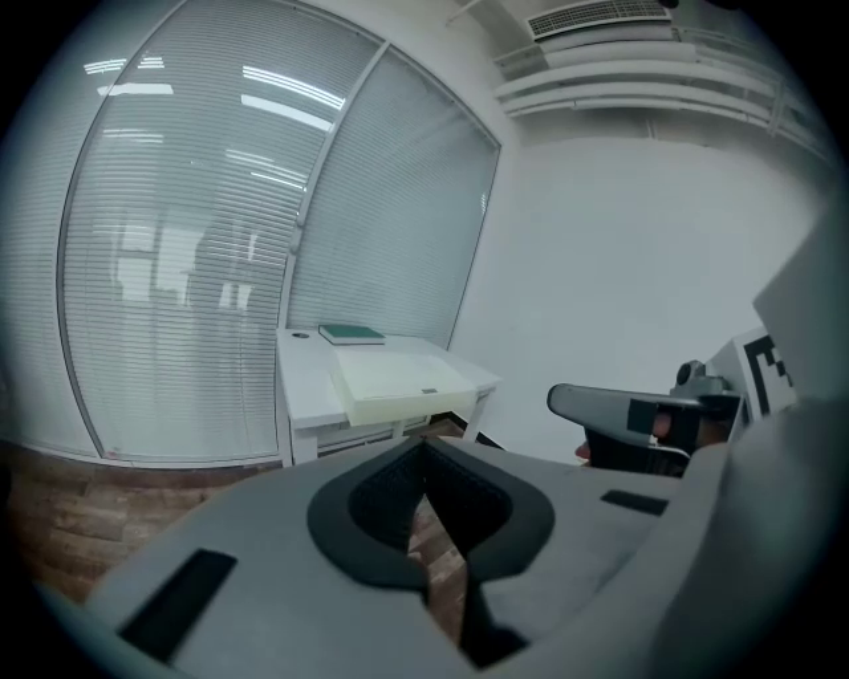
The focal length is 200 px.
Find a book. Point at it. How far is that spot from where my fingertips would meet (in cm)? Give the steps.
Where the fingertips would meet: at (438, 430), depth ~ 11.0 cm
Book: at (352, 334), depth ~ 81.0 cm
Forward = object depth - fingertip depth = 81.0 - 11.0 = 70.0 cm
Right of the fingertips ~ -31.1 cm
Down from the fingertips ~ -7.0 cm
Total distance = sqrt(forward**2 + right**2 + down**2) = sqrt(70.0**2 + (-31.1)**2 + (-7.0)**2) = 76.9 cm
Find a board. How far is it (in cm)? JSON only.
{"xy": [399, 379], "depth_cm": 44.2}
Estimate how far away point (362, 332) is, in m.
0.897
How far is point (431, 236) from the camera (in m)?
1.074
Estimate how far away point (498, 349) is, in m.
1.277
